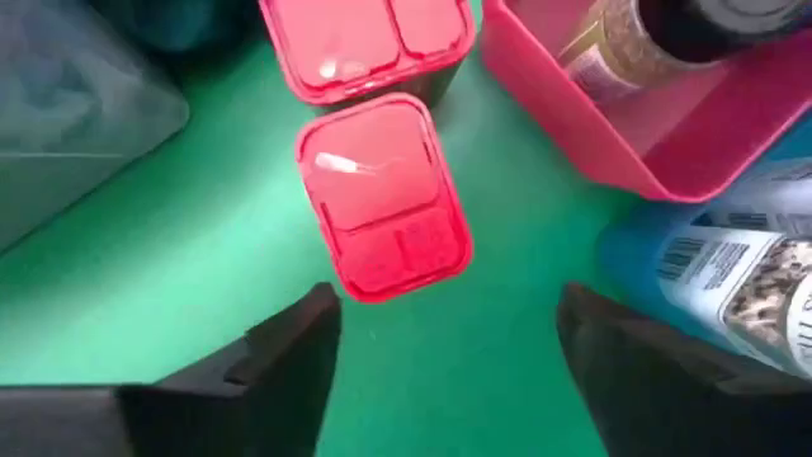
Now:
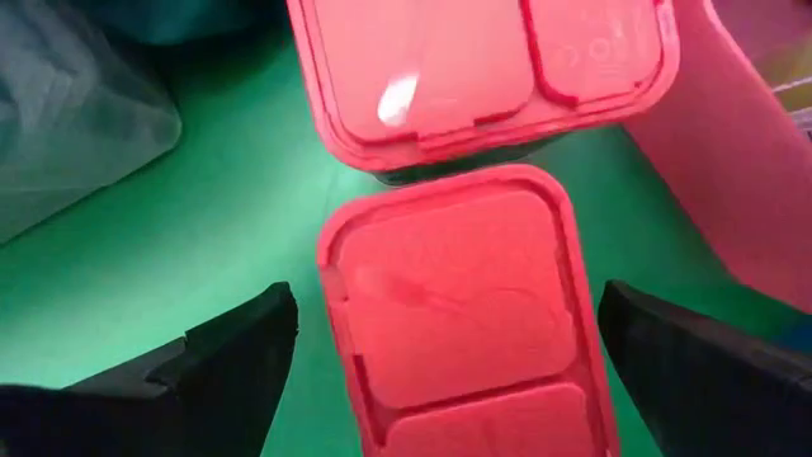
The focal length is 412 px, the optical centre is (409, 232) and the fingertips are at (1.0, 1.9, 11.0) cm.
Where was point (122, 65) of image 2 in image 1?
[150, 66]
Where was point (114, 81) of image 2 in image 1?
[148, 77]
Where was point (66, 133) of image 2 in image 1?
[126, 112]
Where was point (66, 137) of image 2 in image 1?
[125, 115]
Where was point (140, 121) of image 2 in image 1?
[163, 103]
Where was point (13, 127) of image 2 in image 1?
[97, 109]
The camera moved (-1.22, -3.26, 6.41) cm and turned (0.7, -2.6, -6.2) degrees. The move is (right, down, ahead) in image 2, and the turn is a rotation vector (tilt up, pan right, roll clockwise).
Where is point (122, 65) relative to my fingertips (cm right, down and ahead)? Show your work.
In image 1: (150, 66)
Lens distortion: small
Without the rotation = (150, 66) rotated by (-0.7, 2.6, 6.2) degrees = (195, 51)
Shift in x = 195 - 122 = 73 px
Pixels from centre = 195 - 409 = -214 px
Depth = (focal length × move right - pixels from centre × move ahead) / shift = (412 × (-1.22) - (-214) × 6.41) / 73 = (-502.64 - (-1371.74)) / 73 = 869.1 / 73 = 11.9 cm
Right of the camera = (x - centre x) × depth / focal length = (122 - 409) × 11.9 / 412 = -8.3 cm
Down from the camera = (y - centre y) × depth / focal length = (65 - 232) × 11.9 / 412 = -4.8 cm
Offset = (right, down, depth) - fingertips = (-8.3, -4.8, 11.9) - (1.0, 1.9, 11.0) = (-9.3, -6.7, 0.9) cm
Between the fingers? no
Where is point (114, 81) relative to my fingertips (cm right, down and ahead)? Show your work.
In image 1: (148, 77)
Lens distortion: small
Without the rotation = (148, 77) rotated by (-0.7, 2.6, 6.2) degrees = (192, 61)
Shift in x = 192 - 114 = 78 px
Pixels from centre = 192 - 409 = -217 px
Depth = (focal length × move right - pixels from centre × move ahead) / shift = (412 × (-1.22) - (-217) × 6.41) / 78 = (-502.64 - (-1390.97)) / 78 = 888.33 / 78 = 11.4 cm
Right of the camera = (x - centre x) × depth / focal length = (114 - 409) × 11.4 / 412 = -8.2 cm
Down from the camera = (y - centre y) × depth / focal length = (81 - 232) × 11.4 / 412 = -4.2 cm
Offset = (right, down, depth) - fingertips = (-8.2, -4.2, 11.4) - (1.0, 1.9, 11.0) = (-9.2, -6.1, 0.4) cm
Between the fingers? no
